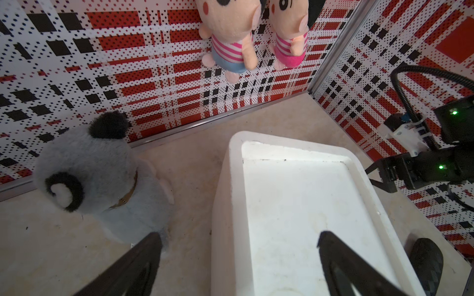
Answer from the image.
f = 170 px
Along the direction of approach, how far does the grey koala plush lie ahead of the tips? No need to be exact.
Approx. 10 cm.

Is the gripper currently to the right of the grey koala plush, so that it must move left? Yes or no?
Yes.

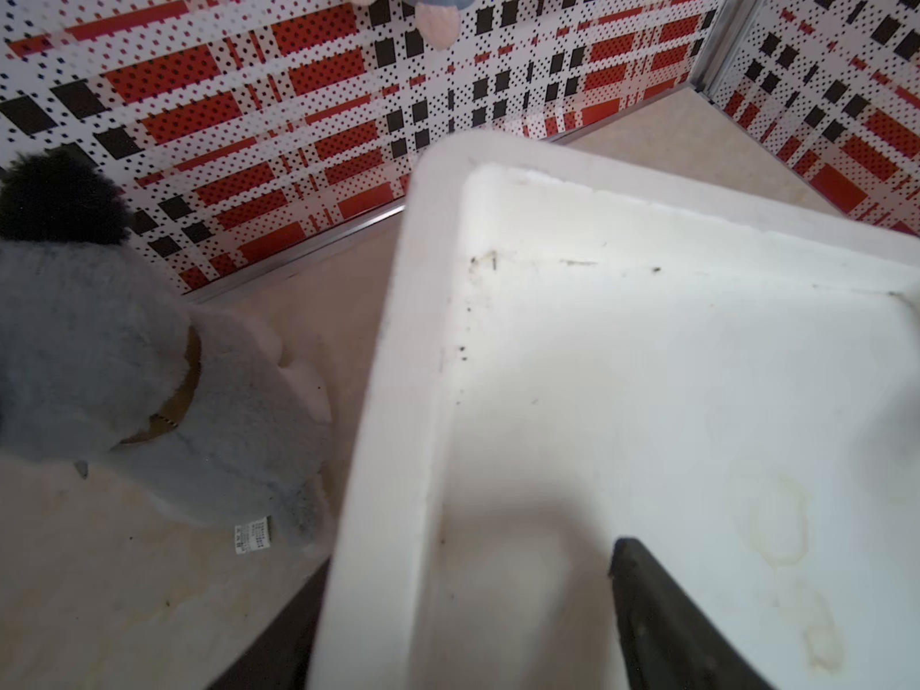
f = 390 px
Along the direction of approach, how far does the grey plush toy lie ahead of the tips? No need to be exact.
Approx. 9 cm.

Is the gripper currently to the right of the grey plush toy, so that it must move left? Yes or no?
Yes.

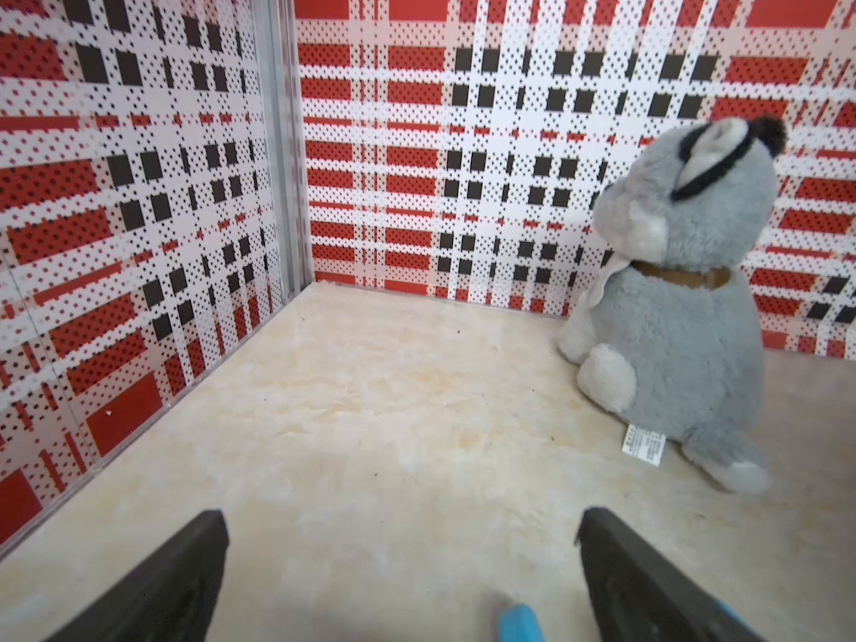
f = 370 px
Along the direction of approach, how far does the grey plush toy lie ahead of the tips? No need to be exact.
Approx. 19 cm.

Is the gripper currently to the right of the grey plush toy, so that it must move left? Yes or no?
No.

